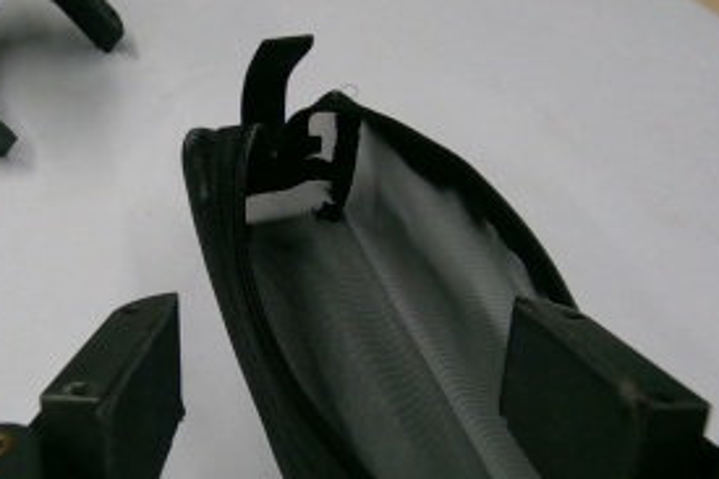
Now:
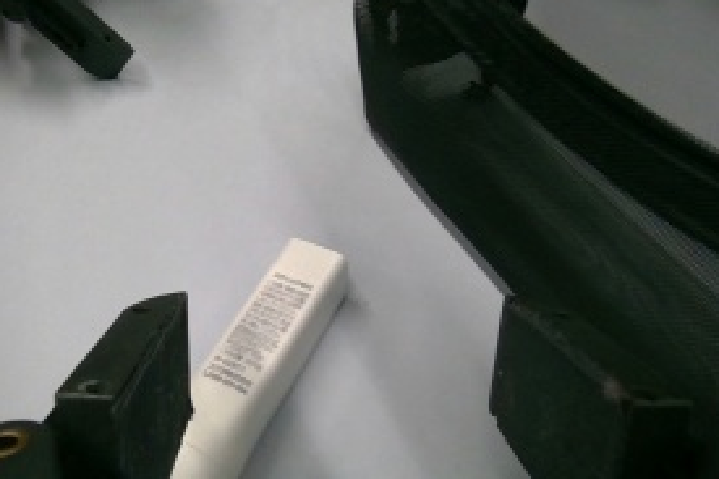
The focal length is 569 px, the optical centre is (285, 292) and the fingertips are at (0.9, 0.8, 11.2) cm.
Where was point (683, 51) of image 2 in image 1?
[461, 239]
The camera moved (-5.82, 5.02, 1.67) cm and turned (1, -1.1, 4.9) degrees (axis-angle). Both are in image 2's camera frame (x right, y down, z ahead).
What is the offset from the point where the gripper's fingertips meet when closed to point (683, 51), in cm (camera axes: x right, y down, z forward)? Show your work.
Match in image 1: (461, 239)
Lens distortion: small
With the camera's turn undone = (461, 239) rotated by (-1, 1.1, -4.9) degrees = (468, 233)
Shift in x = 468 - 683 = -215 px
Pixels from centre = 468 - 285 = 183 px
Depth = (focal length × move right - pixels from centre × move ahead) / shift = (569 × (-5.82) - 183 × 1.67) / (-215) = (-3311.58 - 305.61) / (-215) = -3617.19 / (-215) = 16.8 cm
Right of the camera ≈ 11.9 cm
Down from the camera ≈ -7.2 cm
Offset = (right, down, depth) - fingertips = (11.9, -7.2, 16.8) - (0.9, 0.8, 11.2) = (11.0, -8.0, 5.6) cm
Is that point where the fingertips would close? no
